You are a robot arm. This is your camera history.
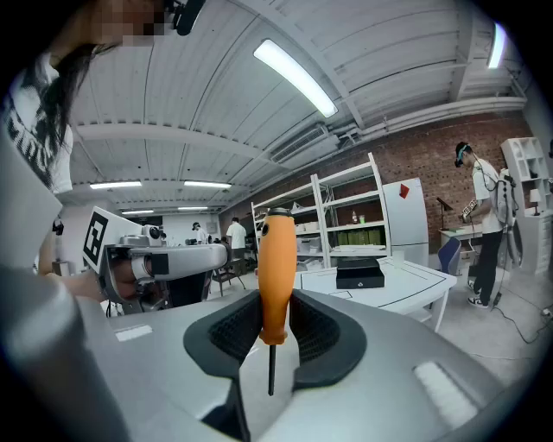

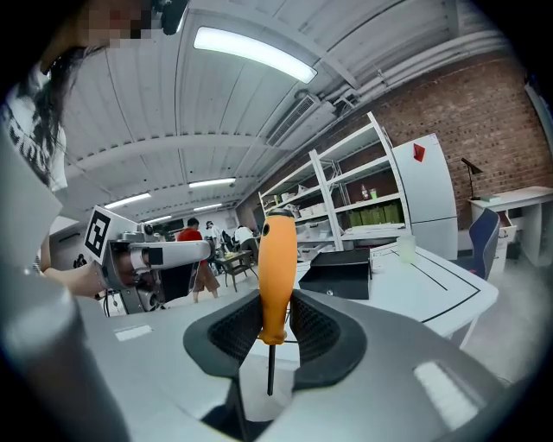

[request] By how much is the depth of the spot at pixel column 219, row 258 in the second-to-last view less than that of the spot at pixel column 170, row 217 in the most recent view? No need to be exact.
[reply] 14 ft
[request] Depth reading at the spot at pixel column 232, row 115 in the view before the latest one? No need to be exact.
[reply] approximately 5 ft
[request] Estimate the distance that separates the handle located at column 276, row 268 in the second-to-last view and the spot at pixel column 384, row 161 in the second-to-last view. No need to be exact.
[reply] approximately 9 ft
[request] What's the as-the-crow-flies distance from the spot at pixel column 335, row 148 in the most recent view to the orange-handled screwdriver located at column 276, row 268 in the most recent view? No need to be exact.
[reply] approximately 7 ft
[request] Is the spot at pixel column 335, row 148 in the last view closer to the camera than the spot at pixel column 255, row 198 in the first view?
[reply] yes
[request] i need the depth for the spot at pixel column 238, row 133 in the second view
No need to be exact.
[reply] approximately 7 ft
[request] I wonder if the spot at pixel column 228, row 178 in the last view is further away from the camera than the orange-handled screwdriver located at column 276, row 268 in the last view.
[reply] yes
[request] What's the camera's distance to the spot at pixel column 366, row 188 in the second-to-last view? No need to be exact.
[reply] approximately 7 ft
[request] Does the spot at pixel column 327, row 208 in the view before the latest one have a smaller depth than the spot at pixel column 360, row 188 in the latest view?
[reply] no
